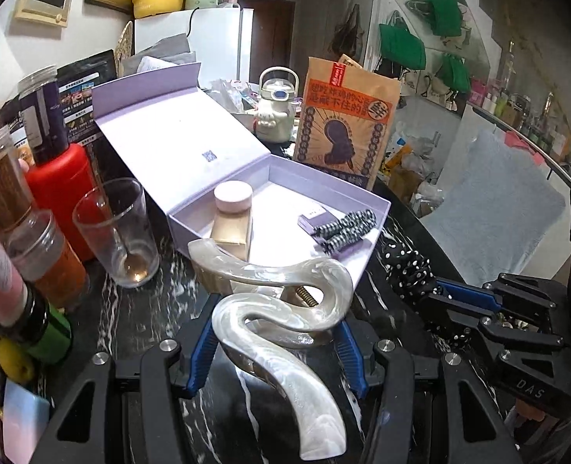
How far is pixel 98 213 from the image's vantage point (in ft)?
0.73

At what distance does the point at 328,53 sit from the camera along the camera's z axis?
7.081 ft

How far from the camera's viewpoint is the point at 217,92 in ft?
1.44

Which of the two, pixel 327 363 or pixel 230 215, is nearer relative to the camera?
pixel 327 363

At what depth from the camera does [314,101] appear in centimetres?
33.3

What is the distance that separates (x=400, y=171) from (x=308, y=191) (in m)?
1.72

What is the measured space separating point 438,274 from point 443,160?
2017 millimetres

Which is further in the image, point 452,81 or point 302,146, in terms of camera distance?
point 452,81

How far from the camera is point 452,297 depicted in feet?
0.43

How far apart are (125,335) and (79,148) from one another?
23.9 cm

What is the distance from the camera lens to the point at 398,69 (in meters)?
1.47

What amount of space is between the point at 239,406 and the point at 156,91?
1.550ft

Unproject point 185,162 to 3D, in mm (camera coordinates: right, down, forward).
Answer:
(-139, -98, 303)

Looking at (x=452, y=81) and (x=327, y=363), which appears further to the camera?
(x=452, y=81)

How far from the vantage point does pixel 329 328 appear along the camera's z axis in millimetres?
93

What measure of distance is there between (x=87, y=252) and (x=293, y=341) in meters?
0.32

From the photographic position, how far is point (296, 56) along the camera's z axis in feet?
9.59

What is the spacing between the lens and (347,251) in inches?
12.13

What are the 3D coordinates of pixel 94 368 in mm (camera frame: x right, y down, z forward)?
(-64, 46, 51)

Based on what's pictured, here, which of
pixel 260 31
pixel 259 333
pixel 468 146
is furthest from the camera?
pixel 260 31

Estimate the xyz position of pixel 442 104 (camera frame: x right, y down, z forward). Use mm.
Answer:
(1539, -1237, 1712)

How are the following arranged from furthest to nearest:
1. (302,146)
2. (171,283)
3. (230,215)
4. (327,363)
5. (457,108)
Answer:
(457,108) → (302,146) → (230,215) → (171,283) → (327,363)

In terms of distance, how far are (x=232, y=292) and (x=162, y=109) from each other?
36.3 centimetres
